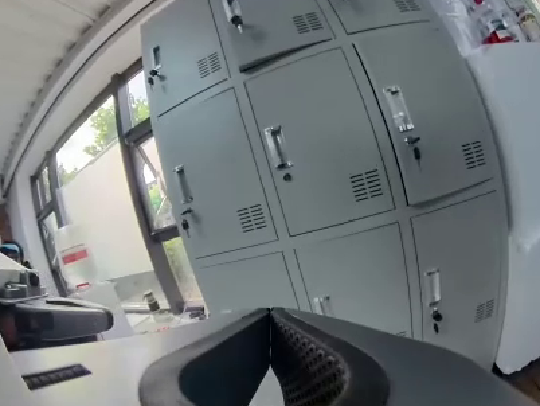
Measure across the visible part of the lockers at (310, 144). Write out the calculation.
Physical span ≈ 25.3 cm
Edge pixels: (270, 156), (373, 126)
Apparent span = √((373 − 270)² + (156 − 126)²) = 107 px
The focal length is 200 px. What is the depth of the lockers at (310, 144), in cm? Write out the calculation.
Distance = focal length × physical span ÷ apparent span = 200 × 25.3 ÷ 107 = 47.3 cm
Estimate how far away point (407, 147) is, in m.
0.404
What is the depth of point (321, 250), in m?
0.483
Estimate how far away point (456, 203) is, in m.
0.402
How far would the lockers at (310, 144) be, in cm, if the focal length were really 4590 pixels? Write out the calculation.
Distance = focal length × physical span ÷ apparent span = 4590 × 25.3 ÷ 107 = 1085.3 cm
